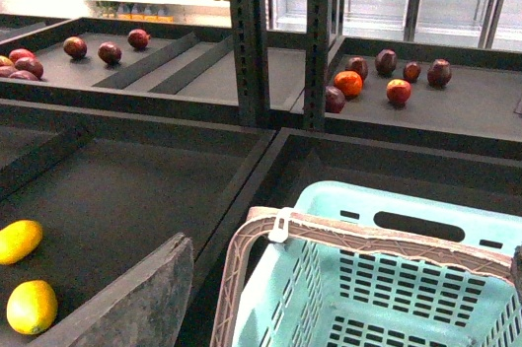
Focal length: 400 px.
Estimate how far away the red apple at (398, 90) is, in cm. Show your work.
Physical size ≈ 8.0 cm
Opposite edges: (398, 79), (398, 105)
Size in the image = 105 − 79 = 26 px
Depth = focal length × physical size ÷ size in the image = 400 × 8.0 ÷ 26 = 123.1 cm
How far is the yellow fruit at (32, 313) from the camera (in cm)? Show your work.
Physical size ≈ 7.1 cm
Opposite edges: (32, 281), (32, 334)
Size in the image = 334 − 281 = 53 px
Depth = focal length × physical size ÷ size in the image = 400 × 7.1 ÷ 53 = 53.6 cm
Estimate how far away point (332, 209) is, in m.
0.50
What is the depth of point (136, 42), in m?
1.57
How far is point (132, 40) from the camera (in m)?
1.57
